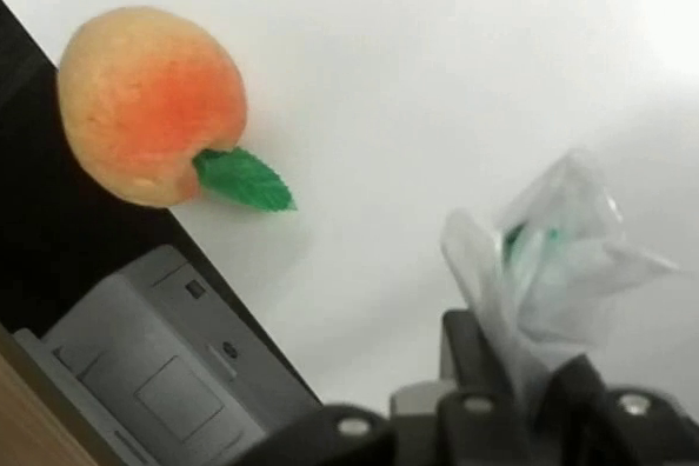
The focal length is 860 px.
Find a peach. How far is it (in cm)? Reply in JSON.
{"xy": [151, 81], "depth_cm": 36.1}
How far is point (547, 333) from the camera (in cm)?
15.6
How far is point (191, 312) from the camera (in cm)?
111.0
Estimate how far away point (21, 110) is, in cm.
116.1
